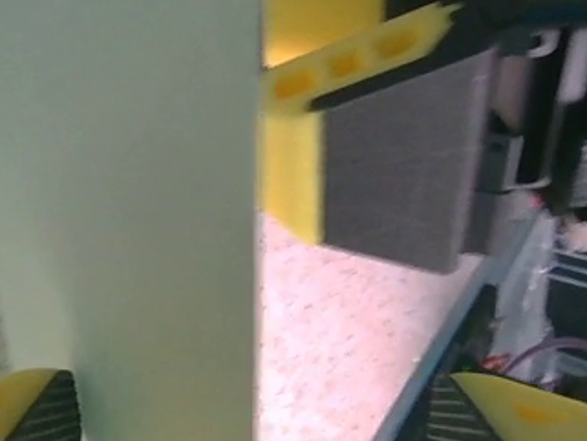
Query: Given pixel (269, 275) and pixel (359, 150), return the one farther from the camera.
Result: pixel (269, 275)
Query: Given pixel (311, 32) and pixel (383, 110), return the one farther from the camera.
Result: pixel (311, 32)
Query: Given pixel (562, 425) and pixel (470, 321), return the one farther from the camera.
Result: pixel (470, 321)
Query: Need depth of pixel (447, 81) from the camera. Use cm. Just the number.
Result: 13.9
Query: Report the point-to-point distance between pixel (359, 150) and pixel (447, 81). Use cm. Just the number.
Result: 2.3
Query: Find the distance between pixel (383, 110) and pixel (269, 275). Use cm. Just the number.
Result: 14.1
